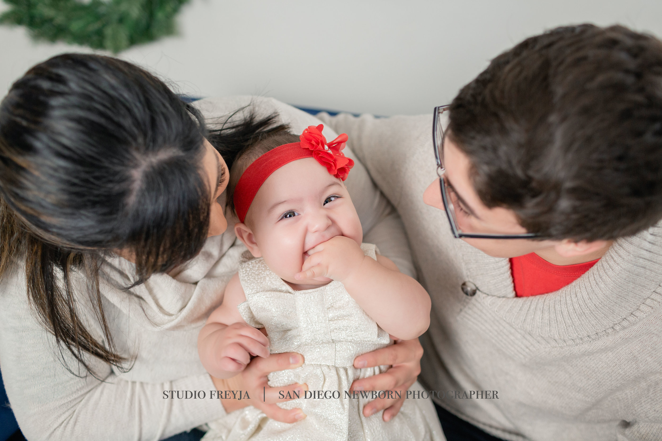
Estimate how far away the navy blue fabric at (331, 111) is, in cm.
100.9
